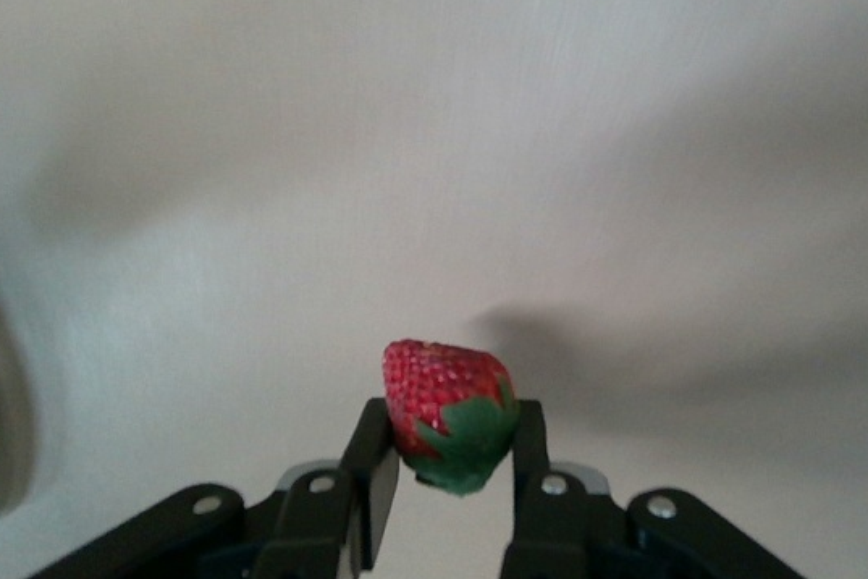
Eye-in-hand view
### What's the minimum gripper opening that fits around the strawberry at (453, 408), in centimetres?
2.9 centimetres

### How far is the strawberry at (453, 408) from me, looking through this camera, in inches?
5.3 inches

